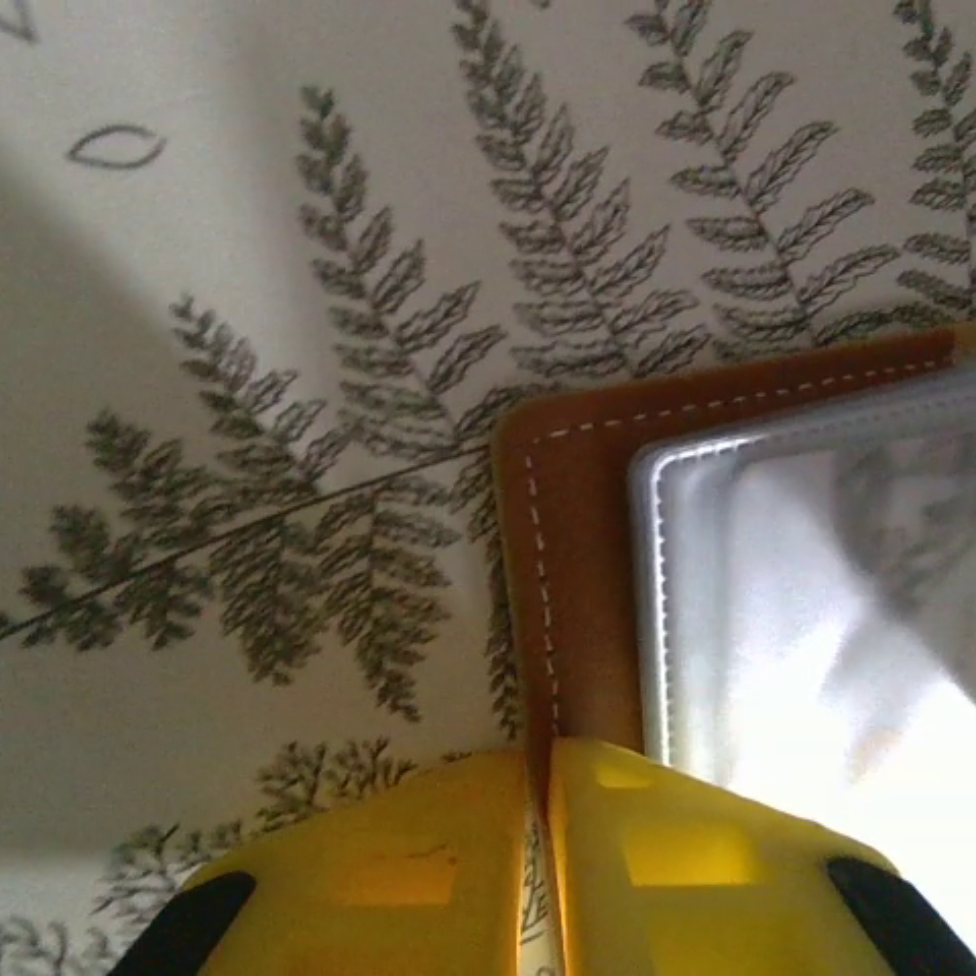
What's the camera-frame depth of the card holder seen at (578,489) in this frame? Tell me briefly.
About 84 millimeters from the camera.
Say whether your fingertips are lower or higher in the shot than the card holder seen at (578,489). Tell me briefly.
In the shot, the fingertips appear lower than the card holder seen at (578,489).
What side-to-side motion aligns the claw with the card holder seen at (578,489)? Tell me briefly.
4 millimeters right or so.
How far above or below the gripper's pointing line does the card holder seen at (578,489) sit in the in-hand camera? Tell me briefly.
Roughly 35 millimeters up.
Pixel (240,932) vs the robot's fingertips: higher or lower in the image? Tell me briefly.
In the image, pixel (240,932) appears lower than the robot's fingertips.
